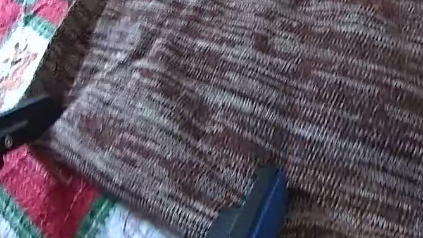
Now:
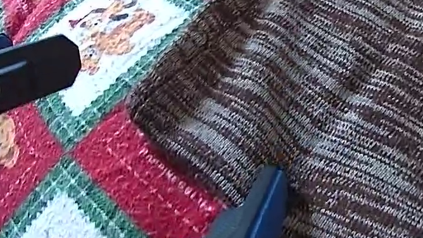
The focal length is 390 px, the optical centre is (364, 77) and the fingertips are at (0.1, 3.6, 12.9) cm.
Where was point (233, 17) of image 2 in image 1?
[72, 42]
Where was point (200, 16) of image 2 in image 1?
[49, 47]
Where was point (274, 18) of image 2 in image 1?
[97, 34]
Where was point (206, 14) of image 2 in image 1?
[53, 45]
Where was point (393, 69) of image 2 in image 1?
[165, 38]
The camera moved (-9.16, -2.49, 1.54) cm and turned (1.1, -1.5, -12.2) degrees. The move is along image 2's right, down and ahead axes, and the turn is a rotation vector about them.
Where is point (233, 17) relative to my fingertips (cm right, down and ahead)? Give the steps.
In image 1: (72, 42)
Lens distortion: too large to triangulate
Estimated depth ~ 14.9 cm
Right of the camera ~ -5.3 cm
Down from the camera ~ -2.4 cm
From the fingertips = (right, down, depth) - fingertips = (-5.3, -2.4, 14.9) - (0.1, 3.6, 12.9) = (-5.4, -6.0, 2.0) cm
Between the fingers? no
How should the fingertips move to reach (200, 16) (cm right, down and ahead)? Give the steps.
In image 1: (49, 47)
Lens distortion: too large to triangulate
Estimated depth ~ 14.2 cm
Right of the camera ~ -6.4 cm
Down from the camera ~ -2.4 cm
From the fingertips = (right, down, depth) - fingertips = (-6.4, -2.4, 14.2) - (0.1, 3.6, 12.9) = (-6.5, -6.0, 1.3) cm
Between the fingers? no
